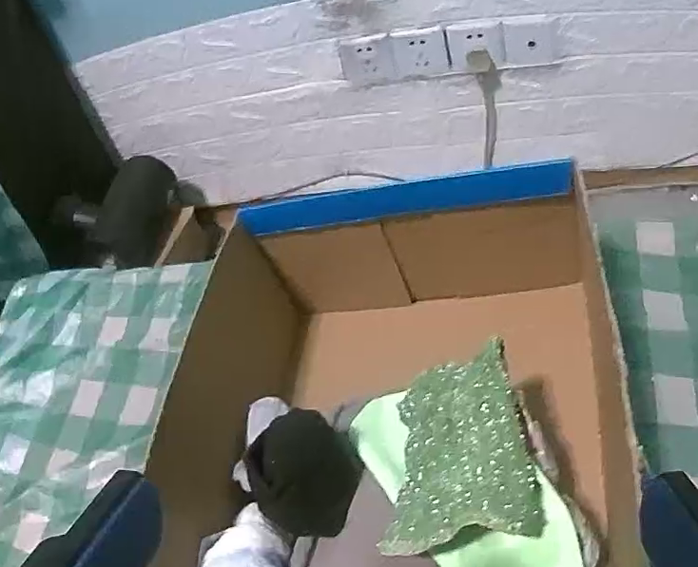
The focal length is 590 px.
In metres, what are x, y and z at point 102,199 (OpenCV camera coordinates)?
(-0.475, -0.162, 1.044)

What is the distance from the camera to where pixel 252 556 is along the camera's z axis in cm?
27.5

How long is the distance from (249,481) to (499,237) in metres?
0.21

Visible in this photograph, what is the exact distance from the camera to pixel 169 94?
97.3 centimetres

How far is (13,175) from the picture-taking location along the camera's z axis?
83.9 centimetres

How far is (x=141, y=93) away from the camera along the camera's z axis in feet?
3.21

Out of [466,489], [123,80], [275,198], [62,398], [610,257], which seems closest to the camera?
[466,489]

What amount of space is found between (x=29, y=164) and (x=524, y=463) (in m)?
0.93

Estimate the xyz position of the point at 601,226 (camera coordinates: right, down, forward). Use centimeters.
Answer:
(18.7, -4.4, 40.5)

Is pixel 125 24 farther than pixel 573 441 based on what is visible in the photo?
Yes

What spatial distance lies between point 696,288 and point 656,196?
2.140ft

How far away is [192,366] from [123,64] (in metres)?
0.81

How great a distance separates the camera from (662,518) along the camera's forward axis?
9.2cm

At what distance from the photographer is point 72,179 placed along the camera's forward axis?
0.97 metres

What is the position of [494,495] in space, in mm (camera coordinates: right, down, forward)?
(60, 89, 227)

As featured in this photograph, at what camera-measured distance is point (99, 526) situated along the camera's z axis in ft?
0.28

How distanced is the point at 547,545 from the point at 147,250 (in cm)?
88.9

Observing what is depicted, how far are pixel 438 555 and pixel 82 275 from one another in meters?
0.45

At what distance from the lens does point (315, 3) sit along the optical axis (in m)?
0.81

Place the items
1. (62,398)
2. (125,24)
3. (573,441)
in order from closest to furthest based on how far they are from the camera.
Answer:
(573,441)
(62,398)
(125,24)

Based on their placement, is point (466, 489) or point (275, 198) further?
point (275, 198)

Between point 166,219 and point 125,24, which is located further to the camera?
point 166,219

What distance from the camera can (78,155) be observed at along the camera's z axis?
98.2 centimetres
